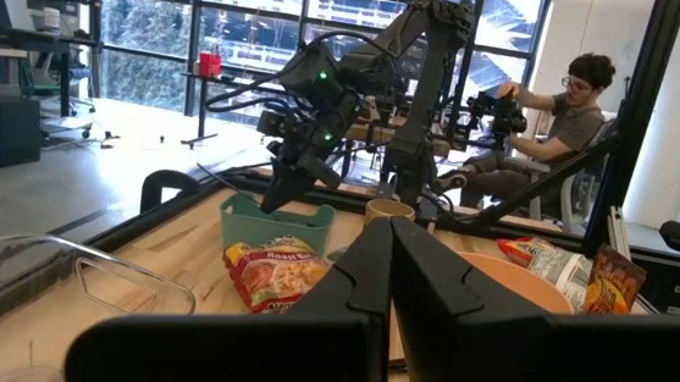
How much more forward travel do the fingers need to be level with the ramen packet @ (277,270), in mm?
About 262 millimetres

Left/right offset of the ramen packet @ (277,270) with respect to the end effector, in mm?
Left: 96 millimetres

